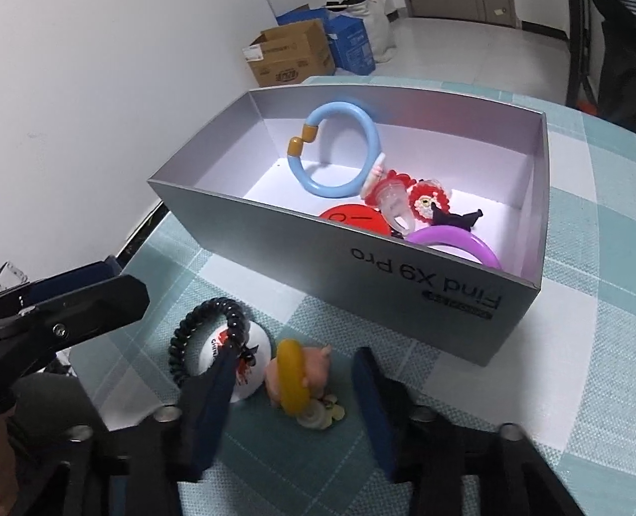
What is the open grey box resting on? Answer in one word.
Table

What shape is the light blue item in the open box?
A round ring

How far away from the viewer does the small red frilled charm at pixel x=431, y=198 sit?
14.7 cm

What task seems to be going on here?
Putting small accessories into a box

Can you tell how far the spot at pixel x=357, y=121 is from the camera?
16.1 cm

What's the camera's distance to the pale little charm at pixel x=321, y=414?
10.7 cm

Estimate depth: the grey cardboard box at pixel x=337, y=277.
11.8 cm

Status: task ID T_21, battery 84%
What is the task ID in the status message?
T_21

